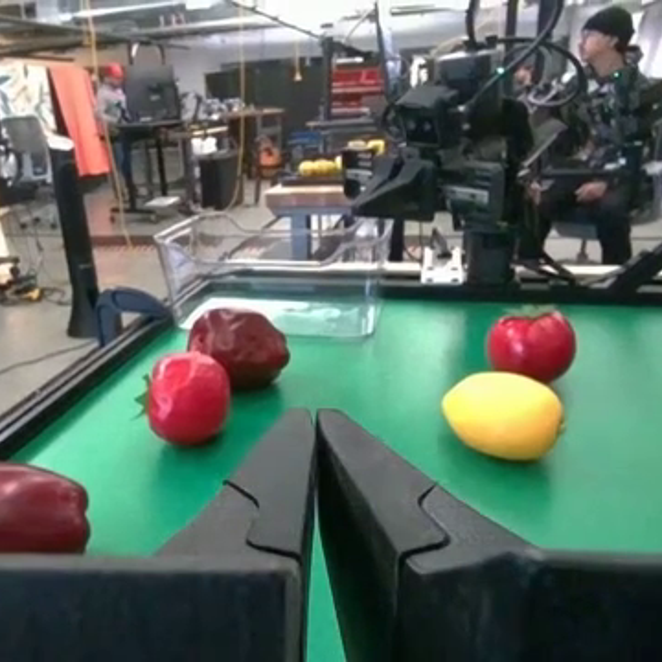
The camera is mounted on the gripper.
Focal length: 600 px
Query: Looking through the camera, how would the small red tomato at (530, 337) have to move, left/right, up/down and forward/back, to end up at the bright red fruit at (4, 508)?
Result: left: 340 mm / down: 85 mm / back: 173 mm
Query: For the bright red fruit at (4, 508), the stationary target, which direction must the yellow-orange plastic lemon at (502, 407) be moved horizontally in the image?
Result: left
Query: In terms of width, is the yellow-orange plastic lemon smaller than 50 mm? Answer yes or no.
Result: no
